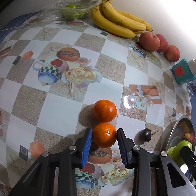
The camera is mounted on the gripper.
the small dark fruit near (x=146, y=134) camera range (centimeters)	14.5
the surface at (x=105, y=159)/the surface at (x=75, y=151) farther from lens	surface at (x=105, y=159)
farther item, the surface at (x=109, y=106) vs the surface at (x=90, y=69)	surface at (x=90, y=69)
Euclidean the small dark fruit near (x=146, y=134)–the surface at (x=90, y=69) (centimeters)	16.6
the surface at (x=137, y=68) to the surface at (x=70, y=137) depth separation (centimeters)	7.9
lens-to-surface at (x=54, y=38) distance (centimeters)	18.5
